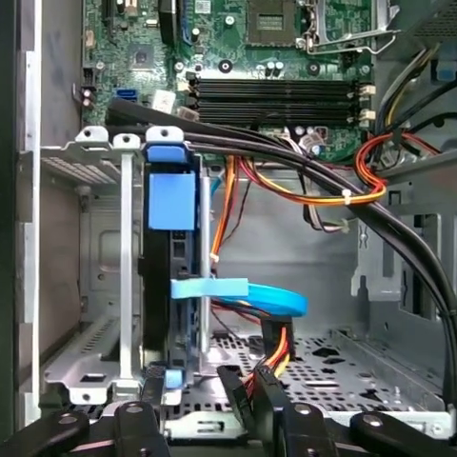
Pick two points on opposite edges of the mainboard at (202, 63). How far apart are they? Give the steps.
Physical size ≈ 22.8 cm
Endpoints: (84, 45), (357, 87)
Size in the image = sqrt((357 - 84)^2 + (87 - 45)^2) = 276 px
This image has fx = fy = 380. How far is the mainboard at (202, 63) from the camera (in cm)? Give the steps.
Depth = focal length * physical size / size in the image = 380 * 22.8 / 276 = 31.4 cm
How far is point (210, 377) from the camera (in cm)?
21.2
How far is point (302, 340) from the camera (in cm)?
31.6
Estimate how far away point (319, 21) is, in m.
0.310
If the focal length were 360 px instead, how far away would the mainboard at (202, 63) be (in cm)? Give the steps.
Depth = focal length * physical size / size in the image = 360 * 22.8 / 276 = 29.7 cm
